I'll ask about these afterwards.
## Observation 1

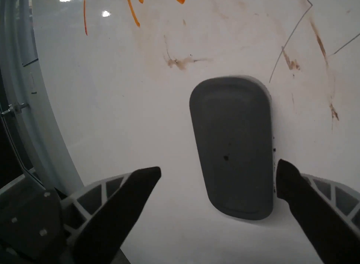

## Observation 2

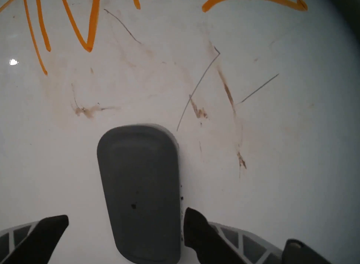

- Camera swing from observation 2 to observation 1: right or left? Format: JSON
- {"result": "left"}
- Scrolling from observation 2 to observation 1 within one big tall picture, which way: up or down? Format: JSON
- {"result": "down"}
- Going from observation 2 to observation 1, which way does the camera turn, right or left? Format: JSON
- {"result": "left"}
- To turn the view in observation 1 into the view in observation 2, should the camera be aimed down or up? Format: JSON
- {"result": "up"}
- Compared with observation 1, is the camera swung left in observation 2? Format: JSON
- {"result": "no"}
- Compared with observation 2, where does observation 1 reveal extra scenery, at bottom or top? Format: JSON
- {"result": "bottom"}
